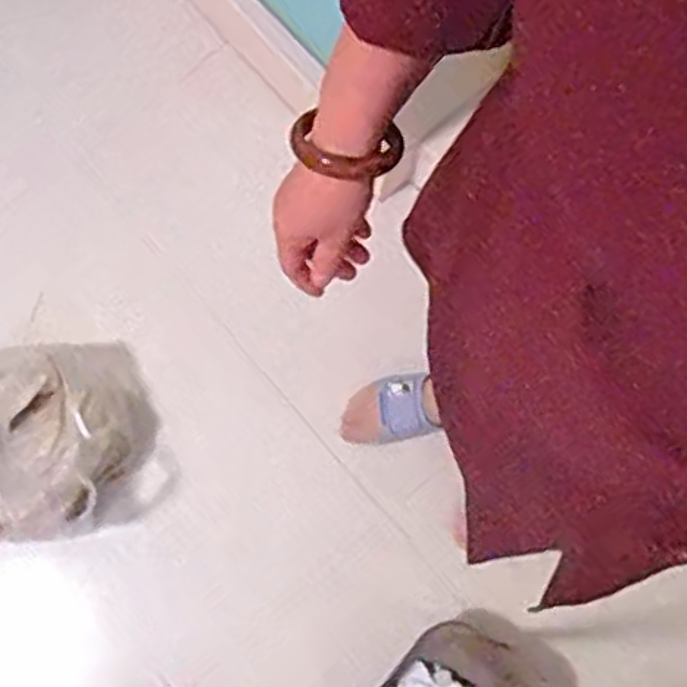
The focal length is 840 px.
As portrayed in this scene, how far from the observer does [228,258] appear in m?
1.48

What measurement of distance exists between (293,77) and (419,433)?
64.2 centimetres

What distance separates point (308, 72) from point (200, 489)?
727mm

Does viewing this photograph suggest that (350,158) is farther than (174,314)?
No

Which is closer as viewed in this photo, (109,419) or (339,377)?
(109,419)

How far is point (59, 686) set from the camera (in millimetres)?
1426

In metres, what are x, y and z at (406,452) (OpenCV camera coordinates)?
(0.100, 0.174, 1.349)

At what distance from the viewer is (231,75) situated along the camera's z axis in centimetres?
144.9

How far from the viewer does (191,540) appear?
1287mm

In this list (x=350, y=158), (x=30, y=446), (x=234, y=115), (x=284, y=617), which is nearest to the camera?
(x=350, y=158)

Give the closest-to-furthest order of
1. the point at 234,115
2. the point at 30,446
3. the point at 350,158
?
the point at 350,158
the point at 30,446
the point at 234,115

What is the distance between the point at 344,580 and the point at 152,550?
11.89 inches

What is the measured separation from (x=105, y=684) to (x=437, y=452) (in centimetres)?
71.1

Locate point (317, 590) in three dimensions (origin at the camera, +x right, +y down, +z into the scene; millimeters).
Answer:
(-42, 386, 1309)

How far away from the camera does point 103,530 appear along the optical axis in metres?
1.25

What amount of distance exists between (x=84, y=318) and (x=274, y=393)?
1.161 feet

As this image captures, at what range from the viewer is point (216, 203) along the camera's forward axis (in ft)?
4.81

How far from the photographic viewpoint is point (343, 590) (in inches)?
51.58

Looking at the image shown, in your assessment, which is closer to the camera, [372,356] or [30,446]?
[30,446]

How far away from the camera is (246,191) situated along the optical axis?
148.4 centimetres

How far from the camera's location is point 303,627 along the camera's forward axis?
50.85 inches

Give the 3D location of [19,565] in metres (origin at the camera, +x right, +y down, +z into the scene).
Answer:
(-0.562, 0.385, 1.436)

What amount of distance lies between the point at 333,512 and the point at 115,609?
1.192ft
